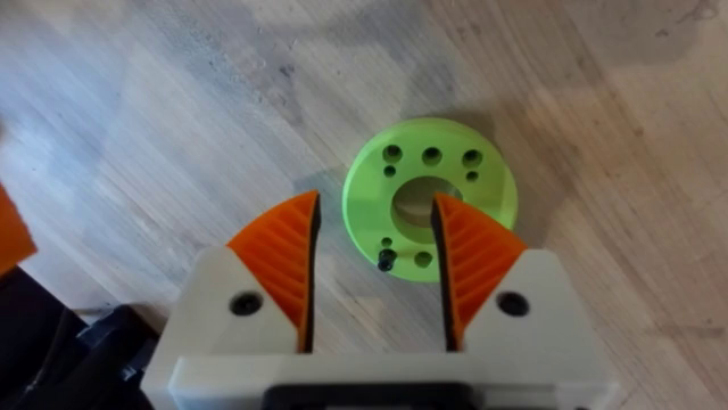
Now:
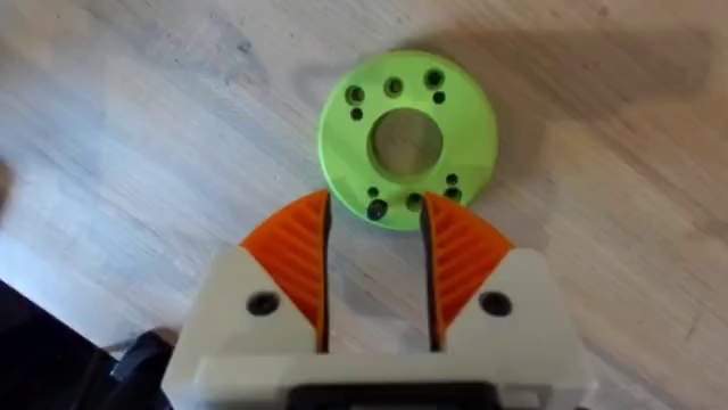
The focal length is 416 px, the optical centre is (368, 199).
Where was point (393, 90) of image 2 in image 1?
[430, 159]
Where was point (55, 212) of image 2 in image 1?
[45, 175]
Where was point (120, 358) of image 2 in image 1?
[90, 322]
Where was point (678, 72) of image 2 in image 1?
[683, 201]
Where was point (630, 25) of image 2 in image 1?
[657, 150]
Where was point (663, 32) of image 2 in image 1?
[682, 164]
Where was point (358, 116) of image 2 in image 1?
[391, 173]
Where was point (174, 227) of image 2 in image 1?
[174, 219]
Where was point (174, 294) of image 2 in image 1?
[160, 279]
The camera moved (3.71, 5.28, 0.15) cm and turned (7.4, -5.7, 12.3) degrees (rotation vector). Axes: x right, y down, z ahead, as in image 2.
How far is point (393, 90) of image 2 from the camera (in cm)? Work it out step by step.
Same point in image 1: (430, 159)
Lens distortion: small
Corrected for the turn = (430, 159) rotated by (-7.4, 5.7, -12.3) degrees = (468, 195)
Disparity in y = 195 - 90 = 105 px
Pixels from centre = 195 - 199 = -4 px
Depth = (focal length × move down - pixels from centre × move ahead) / disparity = (416 × 5.28 - (-4) × 0.15) / 105 = (2196.48 - (-0.6)) / 105 = 2197.08 / 105 = 20.9 cm
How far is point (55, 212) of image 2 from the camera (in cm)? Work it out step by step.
Same point in image 1: (45, 175)
Lens distortion: small
Corrected for the turn = (45, 175) rotated by (-7.4, 5.7, -12.3) degrees = (111, 290)
Disparity in y = 290 - 212 = 78 px
Pixels from centre = 290 - 199 = 91 px
Depth = (focal length × move down - pixels from centre × move ahead) / disparity = (416 × 5.28 - 91 × 0.15) / 78 = (2196.48 - 13.65) / 78 = 2182.83 / 78 = 28.0 cm
